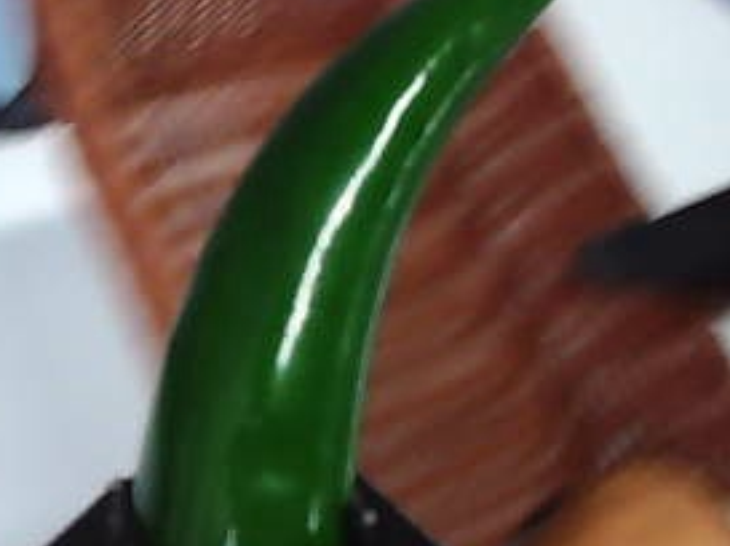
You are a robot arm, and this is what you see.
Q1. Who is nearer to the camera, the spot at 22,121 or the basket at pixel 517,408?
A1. basket at pixel 517,408

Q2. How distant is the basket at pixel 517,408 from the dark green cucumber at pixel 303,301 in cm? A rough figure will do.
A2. 30

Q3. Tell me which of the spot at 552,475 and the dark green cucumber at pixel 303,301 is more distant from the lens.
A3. spot at 552,475

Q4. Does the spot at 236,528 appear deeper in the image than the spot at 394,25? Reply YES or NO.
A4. NO

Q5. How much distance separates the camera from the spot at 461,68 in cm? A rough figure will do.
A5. 13

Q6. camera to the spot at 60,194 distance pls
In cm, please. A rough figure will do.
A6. 63

